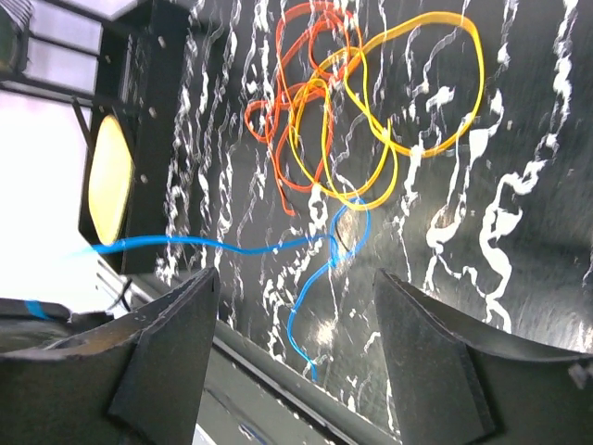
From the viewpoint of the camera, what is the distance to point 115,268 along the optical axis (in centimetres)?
57.4

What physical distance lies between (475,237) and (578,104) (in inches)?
4.09

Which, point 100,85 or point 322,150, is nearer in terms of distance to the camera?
point 322,150

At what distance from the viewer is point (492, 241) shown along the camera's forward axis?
0.257m

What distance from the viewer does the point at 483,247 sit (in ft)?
0.856

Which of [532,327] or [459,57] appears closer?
[532,327]

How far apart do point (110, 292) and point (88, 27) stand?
0.512m

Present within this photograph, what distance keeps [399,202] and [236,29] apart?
0.329 meters

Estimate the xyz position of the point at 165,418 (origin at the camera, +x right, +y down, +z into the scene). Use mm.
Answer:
(-33, 47, 87)

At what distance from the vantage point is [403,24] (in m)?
0.305

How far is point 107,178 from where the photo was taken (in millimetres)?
636

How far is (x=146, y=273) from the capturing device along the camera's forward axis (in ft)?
1.939

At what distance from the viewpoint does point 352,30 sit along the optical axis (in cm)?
34.1

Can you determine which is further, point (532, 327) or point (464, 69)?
point (464, 69)

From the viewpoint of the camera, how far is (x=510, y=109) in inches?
9.82

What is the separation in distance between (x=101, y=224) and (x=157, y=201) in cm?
17.6

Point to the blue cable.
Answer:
[291,325]

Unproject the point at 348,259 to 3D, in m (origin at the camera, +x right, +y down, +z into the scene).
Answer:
(0.046, 0.031, 0.342)
